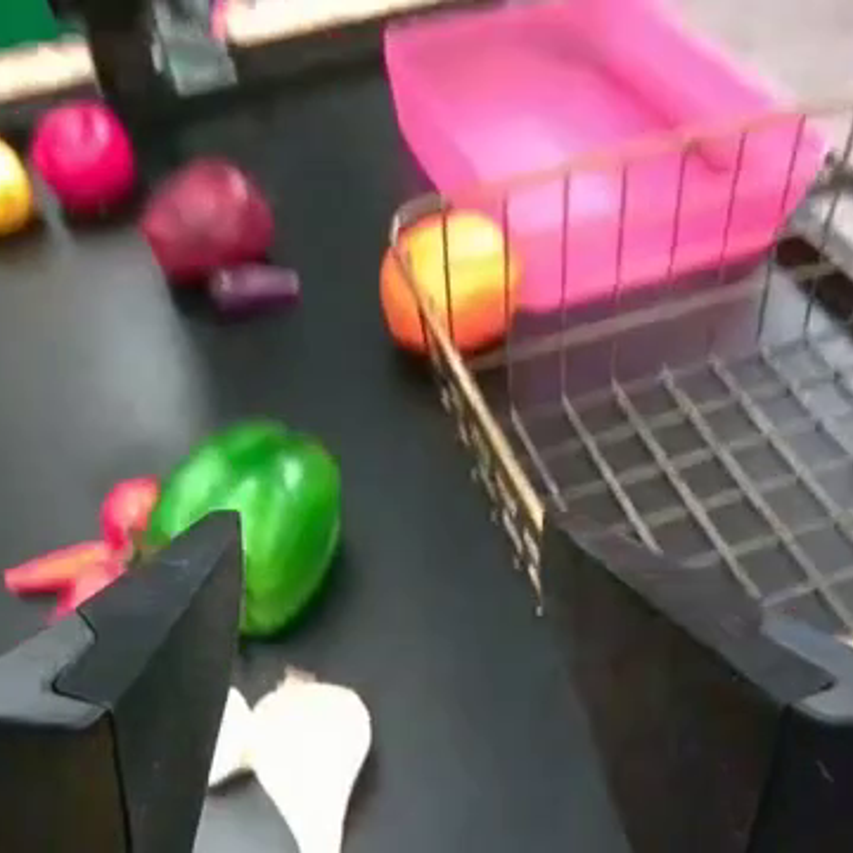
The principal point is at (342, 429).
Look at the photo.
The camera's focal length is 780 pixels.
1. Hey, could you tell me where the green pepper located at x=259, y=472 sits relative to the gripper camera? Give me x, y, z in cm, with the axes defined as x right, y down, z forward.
(-3.1, 2.0, 30.6)
